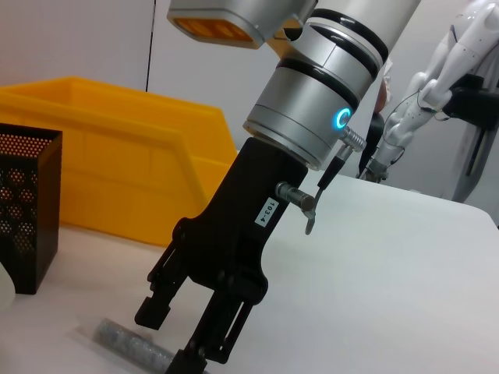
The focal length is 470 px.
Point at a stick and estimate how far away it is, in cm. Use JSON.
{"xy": [129, 344], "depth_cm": 31.3}
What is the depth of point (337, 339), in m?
0.377
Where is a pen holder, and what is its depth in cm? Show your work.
Location: (26, 207)
Endpoints: (31, 128), (31, 294)
Apparent size = 294 - 128 = 166 px
True size ≈ 13.0 cm
Depth = focal length × true size / apparent size = 470 × 13.0 / 166 = 36.8 cm
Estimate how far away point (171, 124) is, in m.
0.542
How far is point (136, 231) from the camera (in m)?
0.456
